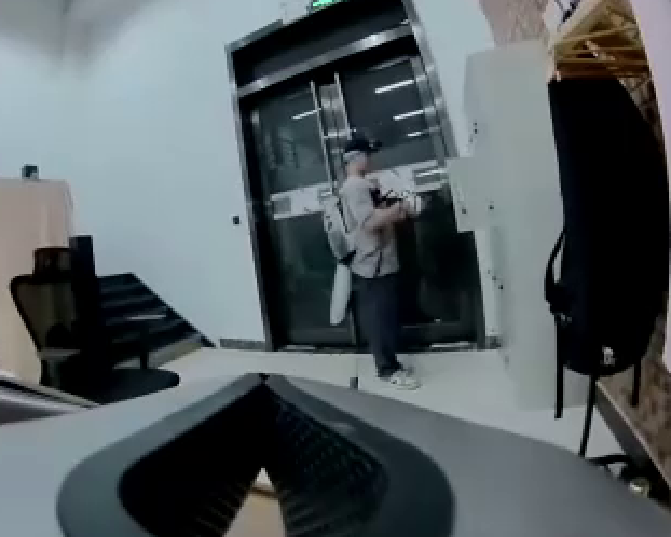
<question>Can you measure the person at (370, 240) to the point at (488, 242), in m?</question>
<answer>0.800 metres</answer>
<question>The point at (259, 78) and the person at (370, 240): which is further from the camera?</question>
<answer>The point at (259, 78)</answer>
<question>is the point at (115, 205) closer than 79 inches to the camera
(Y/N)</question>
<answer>N</answer>
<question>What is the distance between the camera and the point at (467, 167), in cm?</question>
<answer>174.1 centimetres</answer>
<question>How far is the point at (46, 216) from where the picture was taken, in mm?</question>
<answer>1867 millimetres</answer>
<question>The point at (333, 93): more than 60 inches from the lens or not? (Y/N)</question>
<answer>Y</answer>
